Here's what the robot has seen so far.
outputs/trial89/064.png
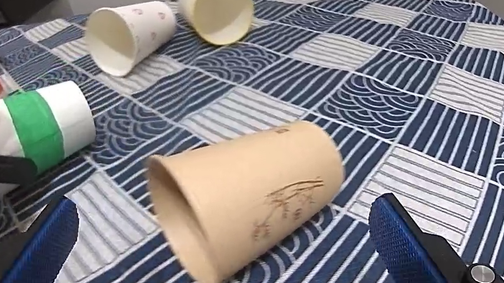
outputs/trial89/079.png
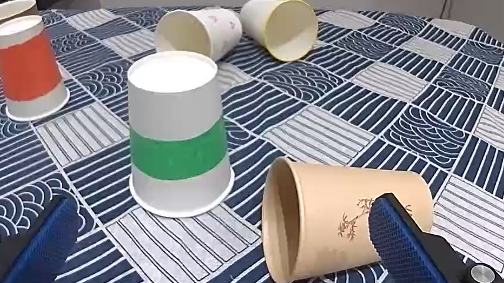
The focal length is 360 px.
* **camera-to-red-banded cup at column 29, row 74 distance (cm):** 31
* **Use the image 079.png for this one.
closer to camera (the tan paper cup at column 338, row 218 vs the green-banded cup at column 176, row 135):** tan paper cup
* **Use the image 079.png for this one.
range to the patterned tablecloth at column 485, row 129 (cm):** 29
